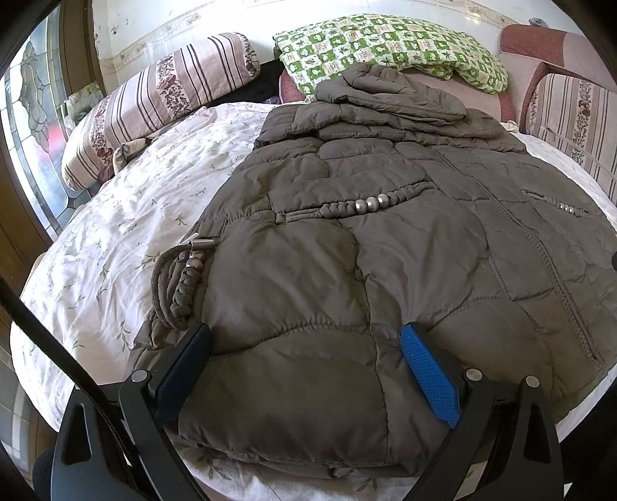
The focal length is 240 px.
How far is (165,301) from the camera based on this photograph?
0.11 m

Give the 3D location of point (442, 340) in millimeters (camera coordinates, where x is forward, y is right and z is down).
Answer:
(93, 63, 39)

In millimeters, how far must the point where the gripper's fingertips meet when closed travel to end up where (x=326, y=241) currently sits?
47

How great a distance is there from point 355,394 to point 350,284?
0.186 ft

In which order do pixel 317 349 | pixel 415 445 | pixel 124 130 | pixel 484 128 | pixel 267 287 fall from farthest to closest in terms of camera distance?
pixel 124 130
pixel 484 128
pixel 267 287
pixel 317 349
pixel 415 445

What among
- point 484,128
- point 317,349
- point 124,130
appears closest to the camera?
point 317,349

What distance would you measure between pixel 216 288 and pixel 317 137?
26.1 centimetres

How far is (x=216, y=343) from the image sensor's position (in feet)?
0.35

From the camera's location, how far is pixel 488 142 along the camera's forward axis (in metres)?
0.27

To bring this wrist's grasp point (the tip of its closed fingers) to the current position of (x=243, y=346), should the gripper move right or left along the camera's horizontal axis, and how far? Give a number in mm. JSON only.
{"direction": "left", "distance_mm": 30}

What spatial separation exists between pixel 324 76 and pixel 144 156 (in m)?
0.53

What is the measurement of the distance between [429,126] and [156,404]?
15.37 inches

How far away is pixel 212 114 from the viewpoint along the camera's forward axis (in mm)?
569

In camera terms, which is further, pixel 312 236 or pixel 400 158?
pixel 400 158

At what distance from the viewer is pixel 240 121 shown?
0.53 metres

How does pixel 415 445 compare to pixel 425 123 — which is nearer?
pixel 415 445

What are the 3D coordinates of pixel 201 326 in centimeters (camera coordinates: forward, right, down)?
(10.0, -5.0, 3.2)

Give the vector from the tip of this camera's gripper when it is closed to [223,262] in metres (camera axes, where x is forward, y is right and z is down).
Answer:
(0.005, -0.049, -0.032)

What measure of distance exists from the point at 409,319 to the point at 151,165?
1.936ft

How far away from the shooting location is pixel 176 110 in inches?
20.52

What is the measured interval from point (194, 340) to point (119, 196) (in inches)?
17.37

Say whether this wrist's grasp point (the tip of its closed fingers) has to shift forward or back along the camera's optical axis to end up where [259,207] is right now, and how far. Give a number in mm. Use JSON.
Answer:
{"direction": "forward", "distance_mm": 48}

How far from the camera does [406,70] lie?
47.1cm

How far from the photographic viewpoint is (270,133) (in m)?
0.30

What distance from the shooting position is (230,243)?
14.5 centimetres

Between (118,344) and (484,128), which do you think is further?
(484,128)

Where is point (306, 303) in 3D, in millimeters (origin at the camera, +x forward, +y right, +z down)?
(114, -1, 22)
